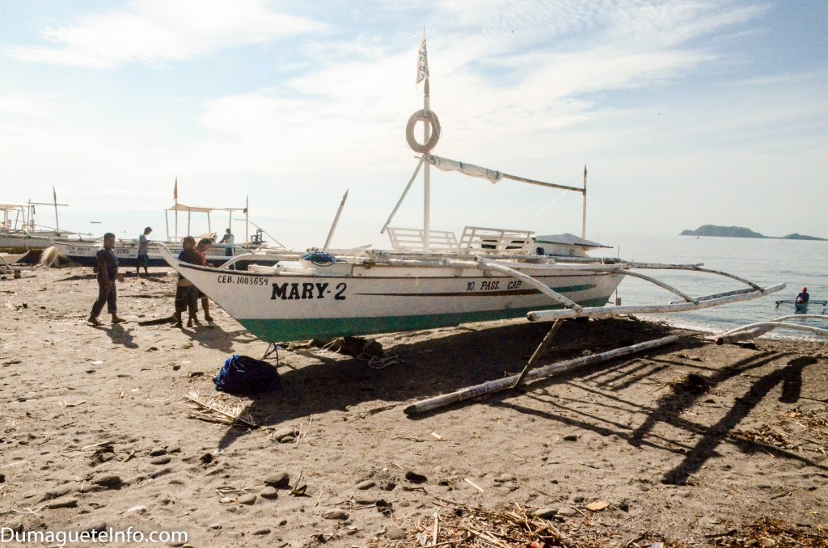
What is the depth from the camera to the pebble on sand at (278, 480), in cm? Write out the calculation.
Edges: (263, 480), (289, 480)
Actual size across the line of sight ~ 23.7 cm
Size in pixels = 289 - 263 = 26 px
Focal length ~ 480 px
Distance from the camera = focal length * actual size / size in pixels = 480 * 23.7 / 26 = 437.5 cm
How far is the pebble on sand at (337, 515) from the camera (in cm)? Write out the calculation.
Edges: (322, 514), (348, 516)
Actual size across the line of sight ~ 21.1 cm
Size in pixels = sqrt((348 - 322)**2 + (516 - 514)**2) = 26 px
Distance from the camera = focal length * actual size / size in pixels = 480 * 21.1 / 26 = 389.5 cm
